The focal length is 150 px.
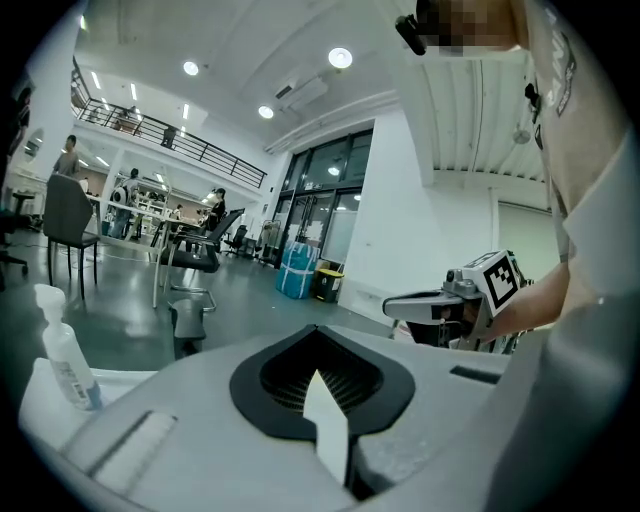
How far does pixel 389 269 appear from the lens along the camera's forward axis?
94.69 inches

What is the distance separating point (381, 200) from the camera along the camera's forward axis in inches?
104.79

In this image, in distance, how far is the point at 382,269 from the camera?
2479 mm

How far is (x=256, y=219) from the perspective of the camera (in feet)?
18.701

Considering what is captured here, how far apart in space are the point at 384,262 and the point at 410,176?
167.1 centimetres

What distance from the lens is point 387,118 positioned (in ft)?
9.097

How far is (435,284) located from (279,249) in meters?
4.232

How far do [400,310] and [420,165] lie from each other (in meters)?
2.537

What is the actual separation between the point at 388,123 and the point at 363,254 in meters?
3.207

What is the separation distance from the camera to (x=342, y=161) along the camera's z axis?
3860mm

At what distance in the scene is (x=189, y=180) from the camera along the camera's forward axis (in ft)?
13.867

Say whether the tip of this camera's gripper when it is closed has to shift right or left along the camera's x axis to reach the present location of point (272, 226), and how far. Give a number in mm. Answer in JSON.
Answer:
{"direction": "left", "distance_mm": 1557}

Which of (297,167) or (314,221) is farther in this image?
(297,167)

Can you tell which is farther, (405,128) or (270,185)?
(270,185)

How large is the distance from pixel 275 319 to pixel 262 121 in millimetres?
6584

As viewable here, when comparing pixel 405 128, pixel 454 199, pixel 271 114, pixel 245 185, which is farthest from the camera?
pixel 245 185

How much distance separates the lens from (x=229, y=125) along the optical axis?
4.314 m

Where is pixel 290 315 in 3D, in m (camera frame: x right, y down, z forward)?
(-0.331, 0.765, 1.756)

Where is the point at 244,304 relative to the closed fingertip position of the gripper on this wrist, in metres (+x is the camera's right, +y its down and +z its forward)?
(-0.878, 0.562, 1.543)

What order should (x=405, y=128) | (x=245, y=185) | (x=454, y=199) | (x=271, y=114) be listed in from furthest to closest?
1. (x=245, y=185)
2. (x=271, y=114)
3. (x=405, y=128)
4. (x=454, y=199)

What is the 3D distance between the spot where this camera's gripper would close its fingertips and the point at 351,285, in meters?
2.743

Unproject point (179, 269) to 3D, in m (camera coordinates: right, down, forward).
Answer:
(-2.193, 0.264, 1.911)

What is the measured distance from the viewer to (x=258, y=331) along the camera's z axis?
1213 millimetres

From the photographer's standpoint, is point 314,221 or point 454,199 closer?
point 454,199

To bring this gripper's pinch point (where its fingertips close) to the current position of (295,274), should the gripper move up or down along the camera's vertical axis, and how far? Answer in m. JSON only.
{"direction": "down", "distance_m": 0.298}

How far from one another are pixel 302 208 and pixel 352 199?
1690mm

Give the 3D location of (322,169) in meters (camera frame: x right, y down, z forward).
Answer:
(0.151, -2.613, 4.385)
